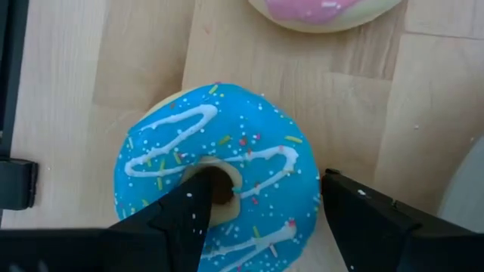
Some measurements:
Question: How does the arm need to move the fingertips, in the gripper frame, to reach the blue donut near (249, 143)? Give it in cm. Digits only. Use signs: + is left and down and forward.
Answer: (+0.8, -2.4, -1.7)

